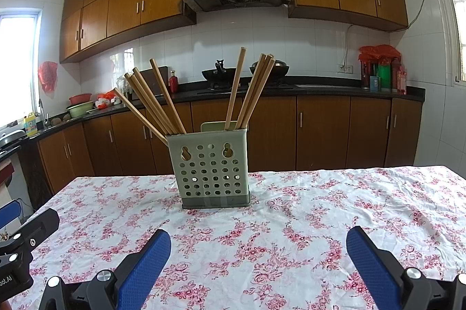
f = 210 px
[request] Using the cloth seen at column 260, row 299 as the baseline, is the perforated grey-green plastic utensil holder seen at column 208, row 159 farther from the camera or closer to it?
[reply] Farther.
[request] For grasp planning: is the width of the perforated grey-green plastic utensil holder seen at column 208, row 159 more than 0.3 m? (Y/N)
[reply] N.
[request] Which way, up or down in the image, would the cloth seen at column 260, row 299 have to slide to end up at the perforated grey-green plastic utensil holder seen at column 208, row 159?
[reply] Up.
